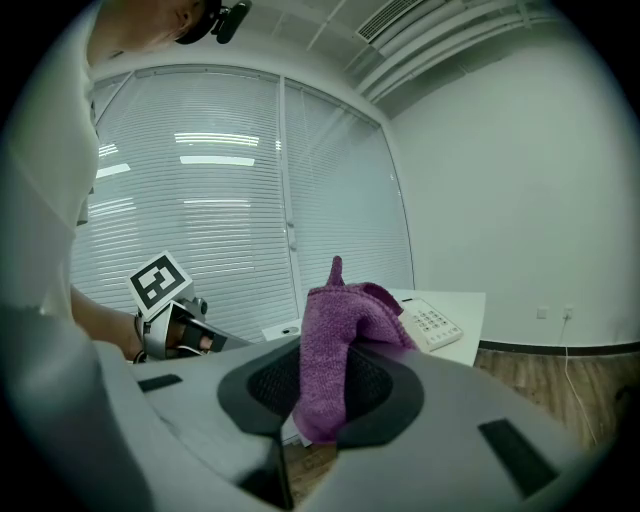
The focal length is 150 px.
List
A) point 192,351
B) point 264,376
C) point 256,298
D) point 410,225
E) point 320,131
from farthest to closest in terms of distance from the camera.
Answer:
point 410,225
point 320,131
point 256,298
point 192,351
point 264,376

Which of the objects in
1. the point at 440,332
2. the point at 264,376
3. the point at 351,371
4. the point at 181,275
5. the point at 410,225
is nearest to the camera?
the point at 264,376

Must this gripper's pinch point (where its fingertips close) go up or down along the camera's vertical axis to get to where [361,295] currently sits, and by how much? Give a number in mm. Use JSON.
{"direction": "up", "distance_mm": 31}

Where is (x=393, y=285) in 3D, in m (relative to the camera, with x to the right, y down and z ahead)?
(0.561, 0.216, 1.107)

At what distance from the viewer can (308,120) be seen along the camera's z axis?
81.4 cm

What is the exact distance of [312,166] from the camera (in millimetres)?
793

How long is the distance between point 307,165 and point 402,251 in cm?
102.2

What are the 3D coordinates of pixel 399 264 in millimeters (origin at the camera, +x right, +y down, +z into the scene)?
(650, 56, 1180)

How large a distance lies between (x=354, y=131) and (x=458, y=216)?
3.702 ft

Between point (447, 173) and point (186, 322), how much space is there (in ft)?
5.50

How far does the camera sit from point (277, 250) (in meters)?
0.64

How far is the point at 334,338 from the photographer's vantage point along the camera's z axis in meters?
0.08

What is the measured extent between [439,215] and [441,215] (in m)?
0.02

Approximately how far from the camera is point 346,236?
87.8cm

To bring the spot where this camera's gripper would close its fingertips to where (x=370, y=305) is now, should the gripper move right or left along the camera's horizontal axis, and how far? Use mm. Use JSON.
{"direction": "right", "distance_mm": 35}

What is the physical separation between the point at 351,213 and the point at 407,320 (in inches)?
28.89

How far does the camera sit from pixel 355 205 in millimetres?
951

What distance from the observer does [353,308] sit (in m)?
0.08

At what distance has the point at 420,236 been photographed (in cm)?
121.2

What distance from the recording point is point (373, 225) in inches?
40.64

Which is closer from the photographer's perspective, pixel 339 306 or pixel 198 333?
pixel 339 306

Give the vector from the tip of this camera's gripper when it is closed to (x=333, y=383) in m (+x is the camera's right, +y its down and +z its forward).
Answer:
(0.014, 0.019, -0.034)

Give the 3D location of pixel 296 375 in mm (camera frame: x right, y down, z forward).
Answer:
(-15, 71, 78)

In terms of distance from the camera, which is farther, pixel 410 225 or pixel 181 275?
pixel 410 225

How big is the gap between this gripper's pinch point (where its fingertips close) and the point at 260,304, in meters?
0.55

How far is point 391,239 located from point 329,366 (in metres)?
1.23

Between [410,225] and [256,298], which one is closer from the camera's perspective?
[256,298]
